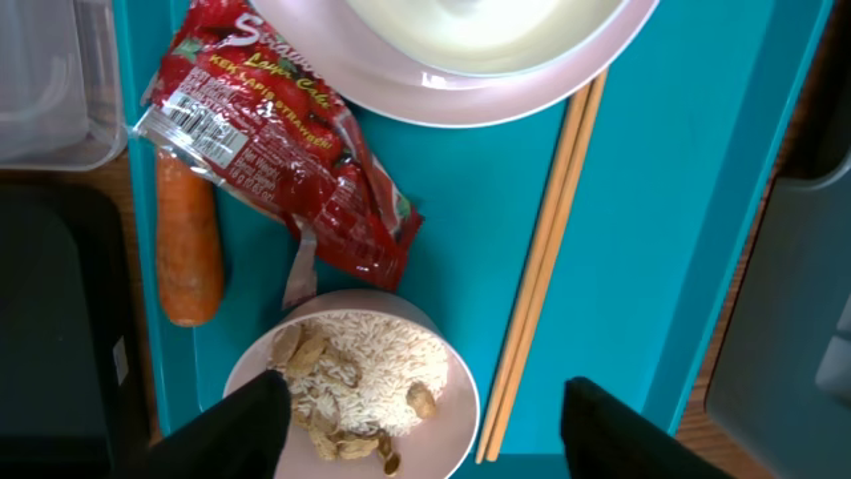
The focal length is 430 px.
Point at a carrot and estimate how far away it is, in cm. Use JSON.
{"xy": [190, 270], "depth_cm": 19.2}
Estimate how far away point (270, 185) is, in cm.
19.3
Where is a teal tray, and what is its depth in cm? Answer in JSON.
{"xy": [708, 75], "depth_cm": 20.7}
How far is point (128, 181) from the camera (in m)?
0.20
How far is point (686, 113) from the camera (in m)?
0.21
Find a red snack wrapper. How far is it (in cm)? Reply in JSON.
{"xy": [249, 115], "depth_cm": 18.2}
